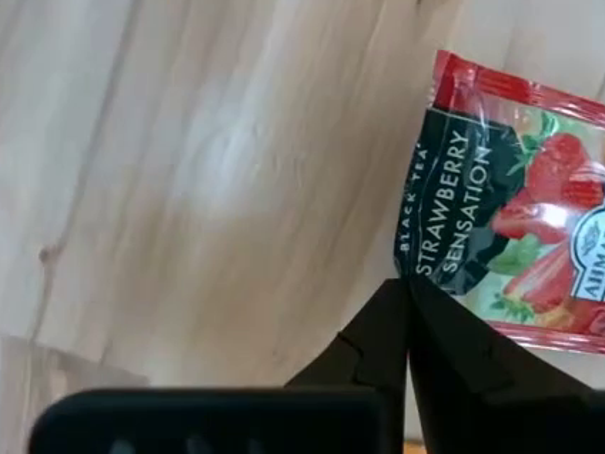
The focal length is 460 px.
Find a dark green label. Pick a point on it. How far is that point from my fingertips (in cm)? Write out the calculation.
Where the fingertips would meet: at (409, 300), depth ≈ 11.0 cm
Dark green label: at (467, 173), depth ≈ 11.6 cm
Forward = object depth - fingertip depth = 11.6 - 11.0 = 0.6 cm
Right of the fingertips ≈ 1.5 cm
Down from the fingertips ≈ -3.1 cm
Total distance = √(forward² + right² + down²) = √(0.6² + 1.5² + (-3.1)²) = 3.5 cm
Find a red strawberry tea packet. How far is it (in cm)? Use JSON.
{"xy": [542, 170], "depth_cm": 11.8}
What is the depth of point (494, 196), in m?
0.12
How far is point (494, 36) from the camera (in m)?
0.12
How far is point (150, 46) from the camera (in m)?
0.12
